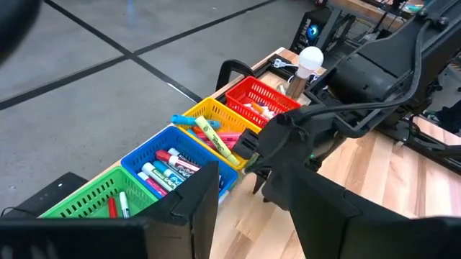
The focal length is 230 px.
distance left right from fingers to the bins at <169, 165> in inches? Tell me briefly.
Probably 4.8 inches to the left.
If the hand keeps moving straight where it points, how far until the fingertips are level with the bins at <169, 165> in inches? Tell me briefly.
Around 10.6 inches forward.
